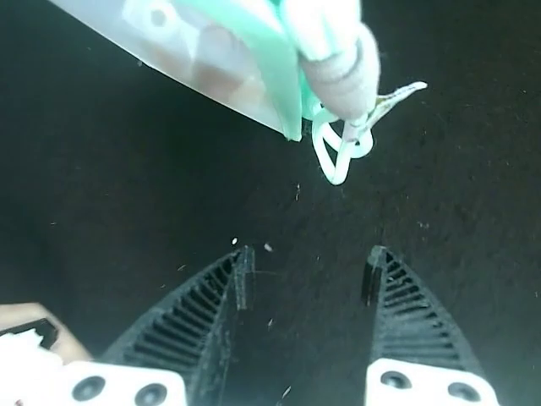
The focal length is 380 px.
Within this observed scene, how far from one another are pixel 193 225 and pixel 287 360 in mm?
121

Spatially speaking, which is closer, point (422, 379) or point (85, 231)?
point (422, 379)

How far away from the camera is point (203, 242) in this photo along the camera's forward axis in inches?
11.23

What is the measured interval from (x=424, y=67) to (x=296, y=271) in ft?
0.588

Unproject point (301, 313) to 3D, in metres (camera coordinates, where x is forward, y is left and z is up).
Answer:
(0.282, -0.024, -0.085)

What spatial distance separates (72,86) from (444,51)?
279mm

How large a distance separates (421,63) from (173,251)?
0.760ft

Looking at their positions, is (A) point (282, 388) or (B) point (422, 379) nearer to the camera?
(B) point (422, 379)

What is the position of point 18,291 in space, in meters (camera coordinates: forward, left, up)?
(0.281, 0.183, -0.068)

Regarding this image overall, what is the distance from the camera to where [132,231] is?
0.937 feet

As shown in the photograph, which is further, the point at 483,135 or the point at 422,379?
the point at 483,135

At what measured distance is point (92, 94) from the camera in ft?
0.939

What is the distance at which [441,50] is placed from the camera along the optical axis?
28.7 cm

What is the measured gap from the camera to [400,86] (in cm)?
28.4

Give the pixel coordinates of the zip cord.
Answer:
(342, 150)

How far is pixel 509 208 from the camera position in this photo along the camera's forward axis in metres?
0.281

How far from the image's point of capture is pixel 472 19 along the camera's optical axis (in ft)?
0.942

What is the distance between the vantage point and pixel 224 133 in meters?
0.288
